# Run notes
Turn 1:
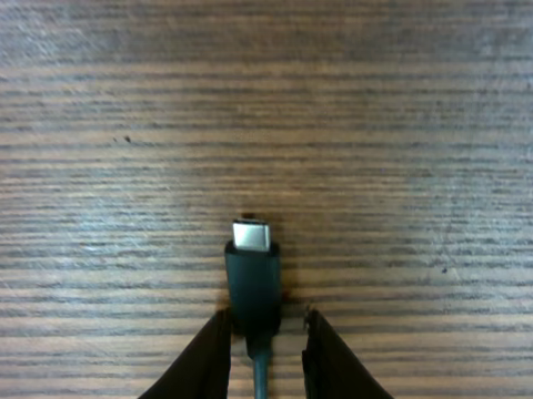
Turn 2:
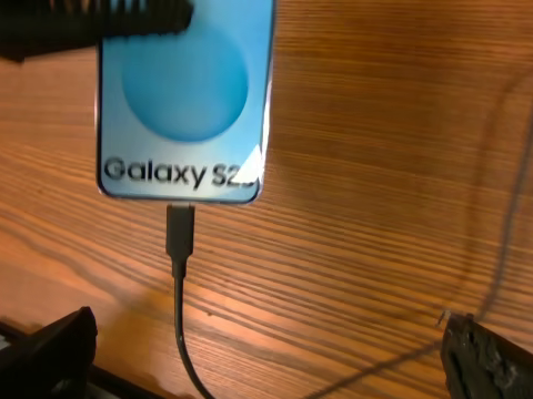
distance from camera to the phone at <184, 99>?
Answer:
14.7cm
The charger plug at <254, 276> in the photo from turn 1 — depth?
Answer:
8.3cm
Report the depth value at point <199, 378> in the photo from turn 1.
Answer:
6.1cm
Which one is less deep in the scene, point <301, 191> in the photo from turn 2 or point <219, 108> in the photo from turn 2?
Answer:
point <219, 108> in the photo from turn 2
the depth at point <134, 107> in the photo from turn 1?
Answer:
7.0cm
